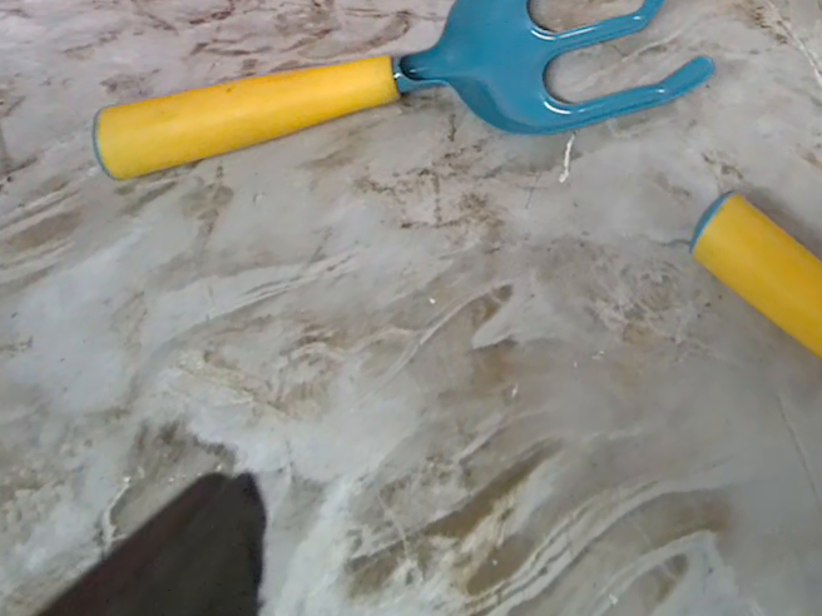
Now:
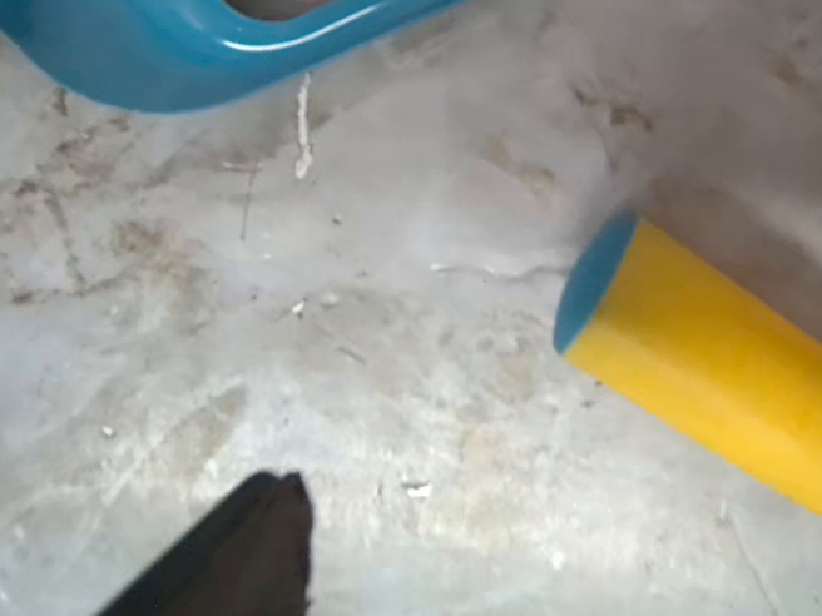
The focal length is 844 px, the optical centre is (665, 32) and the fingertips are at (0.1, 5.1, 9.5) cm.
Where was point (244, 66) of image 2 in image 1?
[550, 122]
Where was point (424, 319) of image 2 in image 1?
[614, 260]
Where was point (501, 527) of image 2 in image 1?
[642, 385]
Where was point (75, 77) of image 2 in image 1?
[476, 109]
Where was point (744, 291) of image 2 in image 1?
[789, 237]
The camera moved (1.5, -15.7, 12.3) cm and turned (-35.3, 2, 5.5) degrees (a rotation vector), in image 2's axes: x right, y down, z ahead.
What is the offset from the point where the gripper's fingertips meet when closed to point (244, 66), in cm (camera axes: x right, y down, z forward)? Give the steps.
Match in image 1: (550, 122)
Lens distortion: small
Without the rotation = (550, 122) rotated by (35.3, -2, -5.5) degrees = (484, -425)
Disparity in y = -425 - 66 = -491 px
Pixels from centre = -425 - 32 = -457 px
Depth = (focal length · move down - pixels from centre · move ahead) / disparity = (844 · (-15.7) - (-457) · 12.3) / (-491) = (-13250.8 - (-5621.1)) / (-491) = -7629.7 / (-491) = 15.5 cm
Right of the camera = (x - centre x) · depth / focal length = (244 - 665) · 15.5 / 844 = -7.7 cm
Down from the camera = (y - centre y) · depth / focal length = (66 - 32) · 15.5 / 844 = 0.6 cm
From the fingertips = (right, down, depth) - fingertips = (-7.7, 0.6, 15.5) - (0.1, 5.1, 9.5) = (-7.8, -4.5, 6.0) cm
Would closing now pinch that exact spot? no
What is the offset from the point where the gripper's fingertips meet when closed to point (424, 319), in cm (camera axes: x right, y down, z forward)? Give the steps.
Match in image 1: (614, 260)
Lens distortion: small
Without the rotation = (614, 260) rotated by (35.3, -2, -5.5) degrees = (578, -272)
Disparity in y = -272 - 319 = -591 px
Pixels from centre = -272 - 32 = -304 px
Depth = (focal length · move down - pixels from centre · move ahead) / disparity = (844 · (-15.7) - (-304) · 12.3) / (-591) = (-13250.8 - (-3739.2)) / (-591) = -9511.6 / (-591) = 16.1 cm
Right of the camera ≈ -4.6 cm
Down from the camera ≈ 5.1 cm
From the fingertips = (right, down, depth) - fingertips = (-4.6, 5.1, 16.1) - (0.1, 5.1, 9.5) = (-4.7, 0.0, 6.6) cm
Would closing now pinch that exact spot? no
